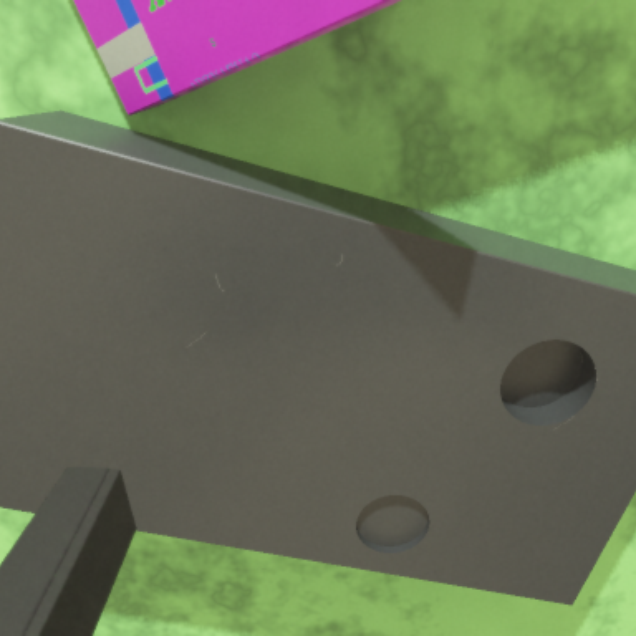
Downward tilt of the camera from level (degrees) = 67°
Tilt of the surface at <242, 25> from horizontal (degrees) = 38°
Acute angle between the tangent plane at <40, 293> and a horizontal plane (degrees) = 0°
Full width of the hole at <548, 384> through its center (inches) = 1.1 in
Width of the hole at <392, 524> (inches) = 0.9 in
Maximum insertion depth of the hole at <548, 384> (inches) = 0.4 in
